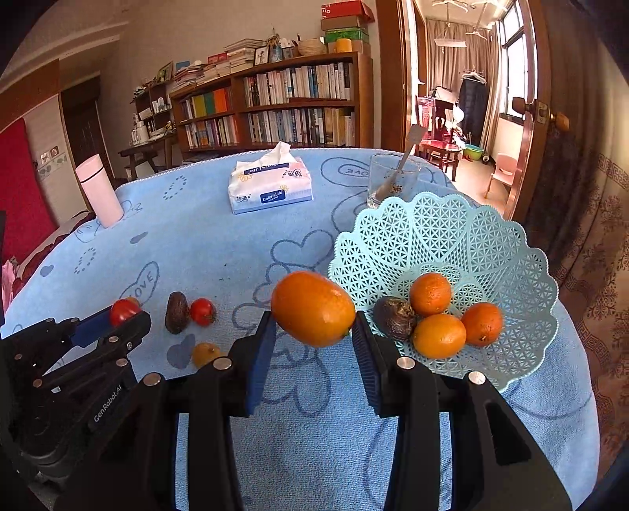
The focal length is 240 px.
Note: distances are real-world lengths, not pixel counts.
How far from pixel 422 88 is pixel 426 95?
0.655 feet

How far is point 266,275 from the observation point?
0.845 ft

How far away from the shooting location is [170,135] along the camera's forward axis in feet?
5.412

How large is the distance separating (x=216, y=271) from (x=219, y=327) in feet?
0.258

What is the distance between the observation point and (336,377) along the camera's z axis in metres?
0.170

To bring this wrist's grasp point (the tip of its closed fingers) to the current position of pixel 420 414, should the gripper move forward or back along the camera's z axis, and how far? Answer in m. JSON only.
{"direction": "back", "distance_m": 0.078}

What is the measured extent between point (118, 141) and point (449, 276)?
4332mm

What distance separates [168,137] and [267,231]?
203.9 centimetres

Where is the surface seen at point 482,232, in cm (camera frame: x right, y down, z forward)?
(19.0, -2.8, 21.9)

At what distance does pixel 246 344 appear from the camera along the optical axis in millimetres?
88

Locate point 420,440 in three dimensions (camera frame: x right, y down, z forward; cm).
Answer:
(2.7, 4.6, 4.3)

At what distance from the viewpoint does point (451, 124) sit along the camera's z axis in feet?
7.508

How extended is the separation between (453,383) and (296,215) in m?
0.300

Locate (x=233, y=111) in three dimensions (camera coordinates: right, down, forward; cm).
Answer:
(-52.7, -98.7, 136.0)

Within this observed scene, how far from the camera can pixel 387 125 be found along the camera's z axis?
3.820ft

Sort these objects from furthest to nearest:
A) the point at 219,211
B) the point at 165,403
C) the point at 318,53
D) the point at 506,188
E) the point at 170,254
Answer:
1. the point at 506,188
2. the point at 318,53
3. the point at 219,211
4. the point at 170,254
5. the point at 165,403

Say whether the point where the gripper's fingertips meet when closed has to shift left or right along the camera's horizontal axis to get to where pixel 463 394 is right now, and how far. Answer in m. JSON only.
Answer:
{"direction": "right", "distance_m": 0.049}

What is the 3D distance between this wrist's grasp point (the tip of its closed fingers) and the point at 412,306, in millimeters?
103

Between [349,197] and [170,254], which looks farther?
[349,197]

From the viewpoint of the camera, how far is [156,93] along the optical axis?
168.5 centimetres

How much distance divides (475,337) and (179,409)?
199 mm

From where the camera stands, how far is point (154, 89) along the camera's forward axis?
1.644 metres

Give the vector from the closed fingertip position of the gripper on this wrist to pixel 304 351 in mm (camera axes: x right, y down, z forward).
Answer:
(-7, 42, 61)

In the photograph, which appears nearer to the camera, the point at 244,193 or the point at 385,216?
the point at 385,216

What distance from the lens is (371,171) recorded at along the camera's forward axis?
1.032 ft

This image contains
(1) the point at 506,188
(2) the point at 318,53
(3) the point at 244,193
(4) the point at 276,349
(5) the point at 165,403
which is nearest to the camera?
(5) the point at 165,403
